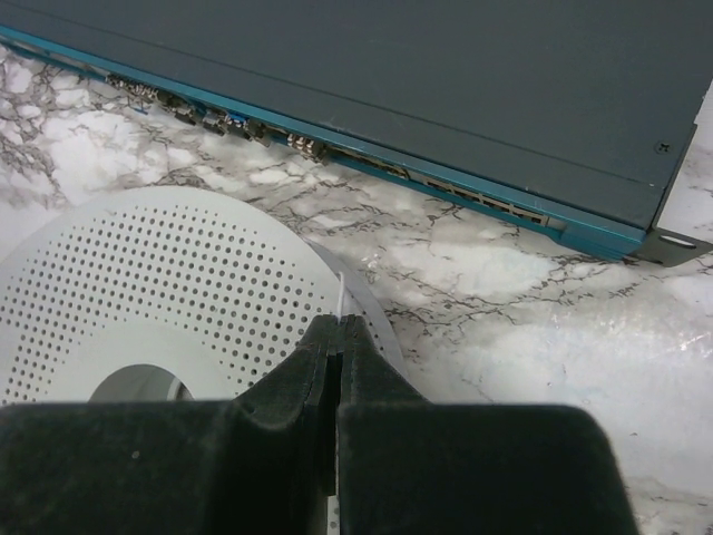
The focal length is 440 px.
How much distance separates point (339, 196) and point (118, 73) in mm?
144

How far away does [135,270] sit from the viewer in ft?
0.575

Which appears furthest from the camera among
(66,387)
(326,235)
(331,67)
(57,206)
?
(57,206)

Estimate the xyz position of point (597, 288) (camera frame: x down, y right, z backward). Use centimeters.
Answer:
(0.8, 10.6, -19.3)

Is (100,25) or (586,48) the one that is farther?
(100,25)

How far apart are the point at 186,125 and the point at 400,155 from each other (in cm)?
16.5

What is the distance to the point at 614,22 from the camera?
0.167 meters

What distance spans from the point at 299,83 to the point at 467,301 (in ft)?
0.429

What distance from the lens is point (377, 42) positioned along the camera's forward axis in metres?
0.197

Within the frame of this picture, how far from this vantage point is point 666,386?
17.9 centimetres

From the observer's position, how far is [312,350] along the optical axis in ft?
0.354

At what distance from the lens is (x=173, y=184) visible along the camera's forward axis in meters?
0.275

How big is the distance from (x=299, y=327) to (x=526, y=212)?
106 millimetres

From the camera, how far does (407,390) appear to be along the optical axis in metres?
0.084

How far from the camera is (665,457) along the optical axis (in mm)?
175

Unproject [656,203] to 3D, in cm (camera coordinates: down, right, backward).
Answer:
(-2.3, 10.4, -15.2)

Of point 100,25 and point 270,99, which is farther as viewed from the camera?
point 100,25

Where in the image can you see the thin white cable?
(340, 299)
